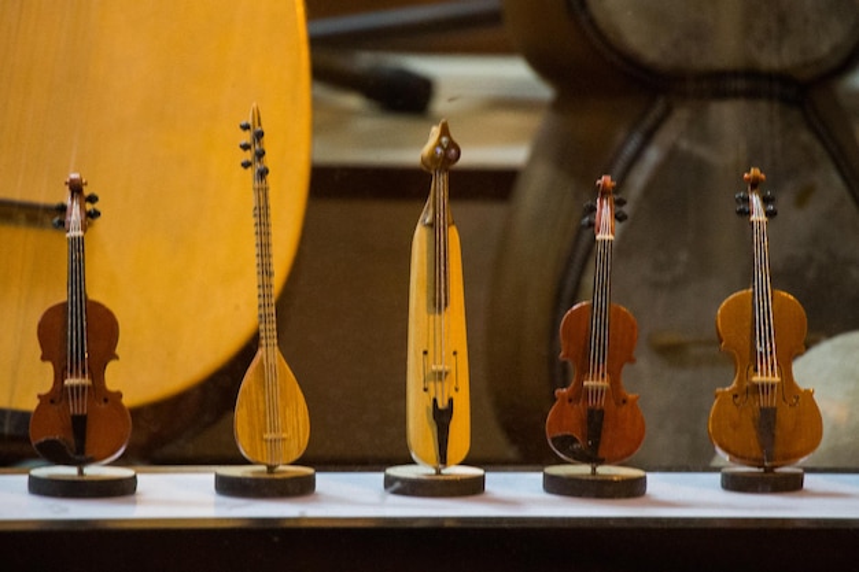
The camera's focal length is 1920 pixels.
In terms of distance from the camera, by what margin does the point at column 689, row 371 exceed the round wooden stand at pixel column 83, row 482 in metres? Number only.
0.227
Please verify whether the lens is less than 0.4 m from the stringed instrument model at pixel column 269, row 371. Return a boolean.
false
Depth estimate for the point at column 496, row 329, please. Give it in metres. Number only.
1.108
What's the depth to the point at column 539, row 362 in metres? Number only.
1.102
